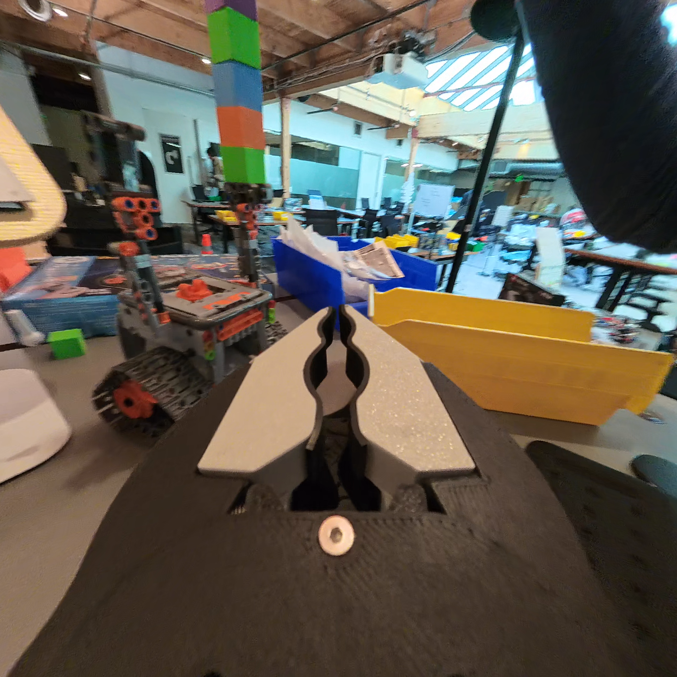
Find the depth of the spot at 65,41. (in cm) Roughly is fine. Answer in JSON. -> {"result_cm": 468}
Find the depth of the spot at 654,575. (in cm) Roughly is fine. Answer in JSON. -> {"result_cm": 17}
Find the depth of the spot at 56,496. (in cm) Roughly is fine. Answer in JSON. -> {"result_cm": 20}
Find the depth of the spot at 365,599. (in cm) Roughly is fine. Answer in JSON. -> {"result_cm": 4}
